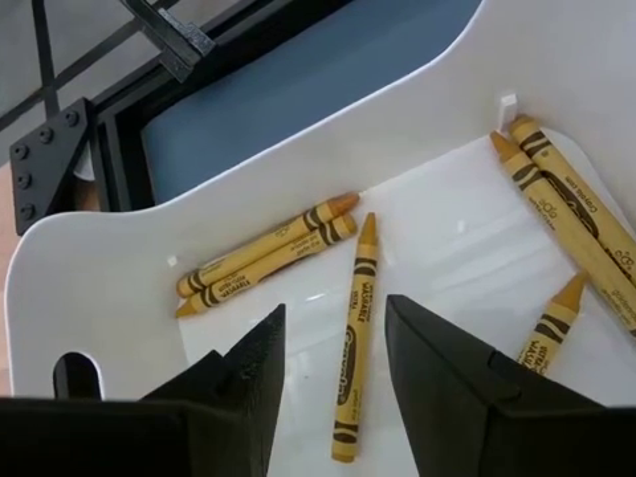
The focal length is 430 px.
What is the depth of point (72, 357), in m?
0.15
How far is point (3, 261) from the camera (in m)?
0.27
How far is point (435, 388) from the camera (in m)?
0.07
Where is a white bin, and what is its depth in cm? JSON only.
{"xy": [598, 61], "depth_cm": 11.5}
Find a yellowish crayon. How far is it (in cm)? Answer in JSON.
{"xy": [333, 231], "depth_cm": 17.3}
